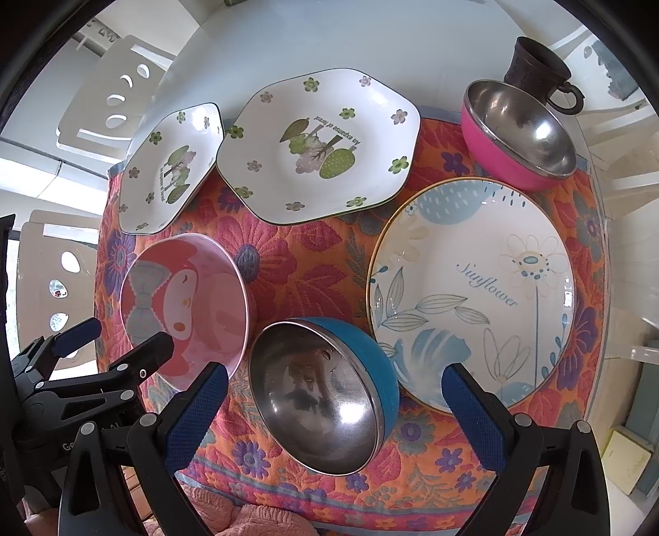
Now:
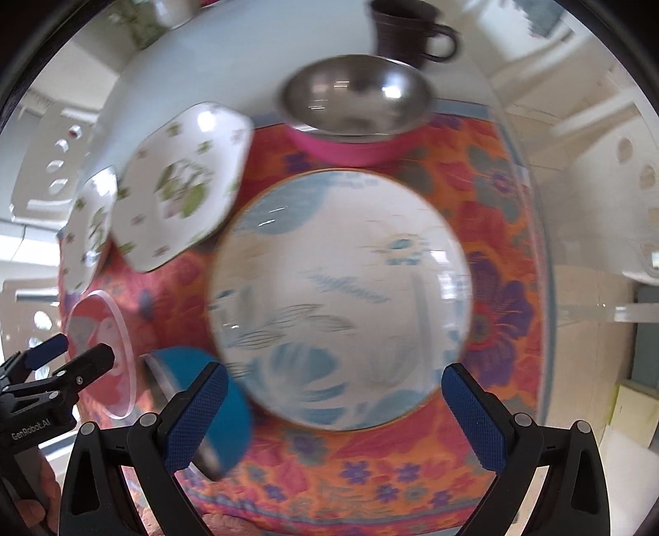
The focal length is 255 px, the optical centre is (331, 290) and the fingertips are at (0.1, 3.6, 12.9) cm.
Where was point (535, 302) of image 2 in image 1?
[599, 326]
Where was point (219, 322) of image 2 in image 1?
[374, 297]
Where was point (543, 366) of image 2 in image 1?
[594, 380]
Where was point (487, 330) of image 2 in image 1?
[571, 342]
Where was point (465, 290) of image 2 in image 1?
[571, 308]
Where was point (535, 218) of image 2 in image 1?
[608, 262]
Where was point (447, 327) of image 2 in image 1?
[555, 334]
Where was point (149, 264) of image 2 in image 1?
[282, 216]
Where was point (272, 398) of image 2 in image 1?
[411, 381]
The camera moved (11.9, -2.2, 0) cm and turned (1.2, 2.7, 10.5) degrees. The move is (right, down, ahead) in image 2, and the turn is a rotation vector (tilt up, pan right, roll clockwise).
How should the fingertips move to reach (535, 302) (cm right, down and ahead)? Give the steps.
Same point in image 1: (599, 326)
Lens distortion: too large to triangulate
Depth by eye ≈ 17.8 cm
Right of the camera ≈ 18.7 cm
Down from the camera ≈ 1.0 cm
Offset = (right, down, depth) - fingertips = (18.7, 1.0, 17.8) - (0.1, 3.6, 12.9) = (18.6, -2.6, 4.9) cm
Would closing now pinch that exact spot? no
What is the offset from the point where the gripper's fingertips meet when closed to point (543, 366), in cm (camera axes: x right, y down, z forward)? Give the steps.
Same point in image 1: (594, 380)
Lens distortion: too large to triangulate
Depth by eye ≈ 17.6 cm
Right of the camera ≈ 20.8 cm
Down from the camera ≈ 7.4 cm
Offset = (right, down, depth) - fingertips = (20.8, 7.4, 17.6) - (0.1, 3.6, 12.9) = (20.7, 3.8, 4.7) cm
Would closing now pinch that exact spot? no
